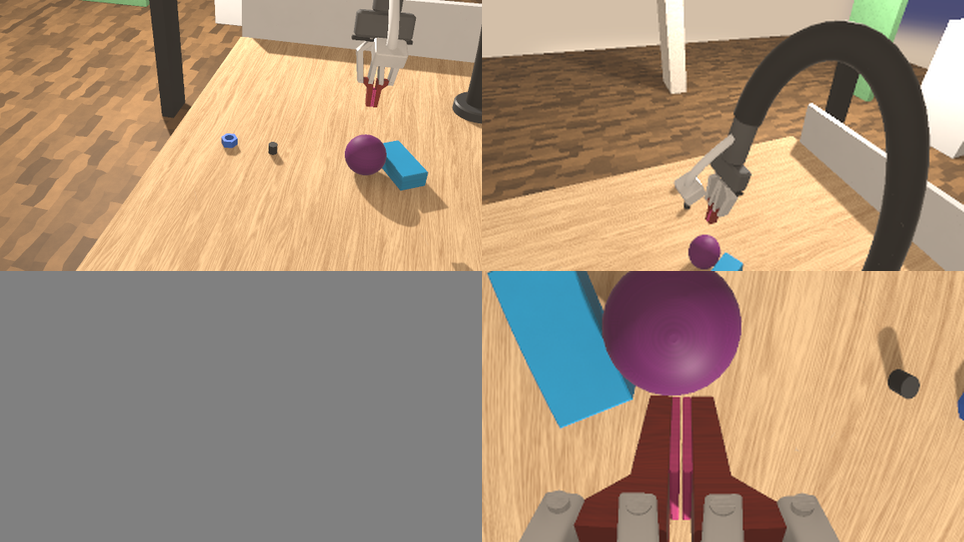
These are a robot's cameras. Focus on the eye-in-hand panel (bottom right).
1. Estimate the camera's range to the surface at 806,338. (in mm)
227
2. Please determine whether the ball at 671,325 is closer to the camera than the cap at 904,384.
Yes.
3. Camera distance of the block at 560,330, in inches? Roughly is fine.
7
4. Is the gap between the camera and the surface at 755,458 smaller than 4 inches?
No.
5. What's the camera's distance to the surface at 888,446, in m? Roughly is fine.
0.26
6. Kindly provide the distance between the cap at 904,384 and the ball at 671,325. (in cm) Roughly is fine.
16
